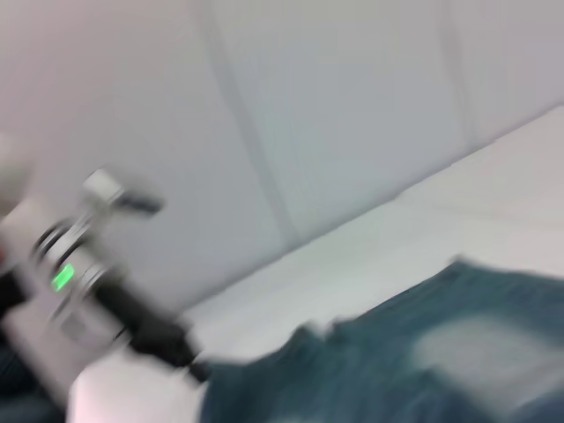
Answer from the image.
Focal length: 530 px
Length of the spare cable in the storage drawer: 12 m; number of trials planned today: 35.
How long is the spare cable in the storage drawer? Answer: 12 m
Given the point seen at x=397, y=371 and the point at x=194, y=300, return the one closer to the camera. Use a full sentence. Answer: Between the point at x=194, y=300 and the point seen at x=397, y=371, the nearer to the camera turns out to be the point seen at x=397, y=371.
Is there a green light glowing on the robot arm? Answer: Yes, a small bright green light is glowing on the arm.
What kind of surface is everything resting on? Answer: A plain white surface, like a tabletop.
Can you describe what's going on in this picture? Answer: A blurry, tilted view shows a robot arm with a dark gripper at the left, reaching down to a piece of dark blue-green fabric. The fabric lies rumpled on a white surface, with a pale, plain backdrop behind it.
